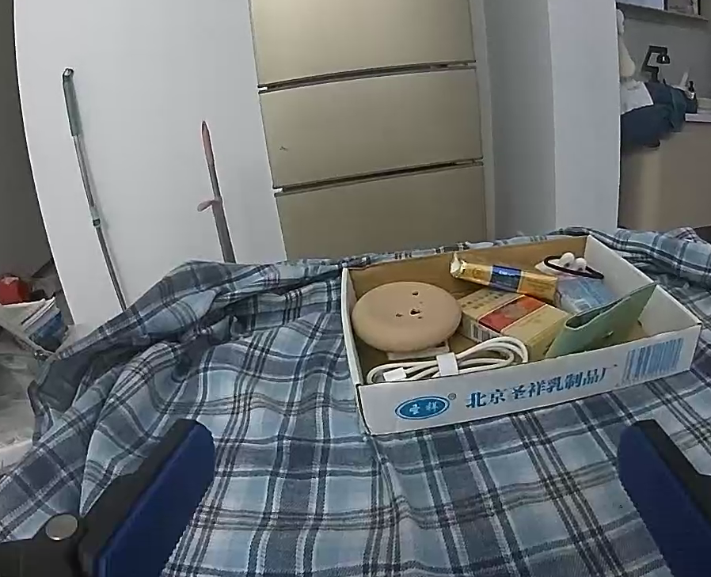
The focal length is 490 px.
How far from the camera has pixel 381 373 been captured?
1.096ft

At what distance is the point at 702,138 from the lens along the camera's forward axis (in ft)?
4.16

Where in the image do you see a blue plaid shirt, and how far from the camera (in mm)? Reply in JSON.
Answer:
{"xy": [418, 540], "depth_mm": 211}

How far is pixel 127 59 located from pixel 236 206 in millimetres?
674

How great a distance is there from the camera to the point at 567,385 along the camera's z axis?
285 mm

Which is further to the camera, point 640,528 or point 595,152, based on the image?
point 595,152

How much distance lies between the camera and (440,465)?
26.4cm

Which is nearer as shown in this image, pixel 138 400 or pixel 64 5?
pixel 138 400

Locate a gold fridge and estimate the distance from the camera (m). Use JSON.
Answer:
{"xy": [363, 26], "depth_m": 1.023}

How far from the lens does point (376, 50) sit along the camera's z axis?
104.9cm

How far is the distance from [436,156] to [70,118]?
1291 mm

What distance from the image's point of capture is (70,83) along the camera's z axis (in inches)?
55.18

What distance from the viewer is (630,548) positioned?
180mm

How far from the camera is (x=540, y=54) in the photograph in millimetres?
1225

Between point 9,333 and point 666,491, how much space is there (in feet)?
1.50

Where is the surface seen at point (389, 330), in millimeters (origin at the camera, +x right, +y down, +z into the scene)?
(24, 30, 348)

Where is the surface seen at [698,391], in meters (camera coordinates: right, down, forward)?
(0.235, 0.074, 0.270)

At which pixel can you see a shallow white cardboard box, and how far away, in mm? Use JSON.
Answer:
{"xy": [521, 390], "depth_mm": 284}

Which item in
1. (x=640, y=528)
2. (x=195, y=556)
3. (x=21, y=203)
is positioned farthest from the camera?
(x=21, y=203)

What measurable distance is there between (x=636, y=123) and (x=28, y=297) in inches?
125.21
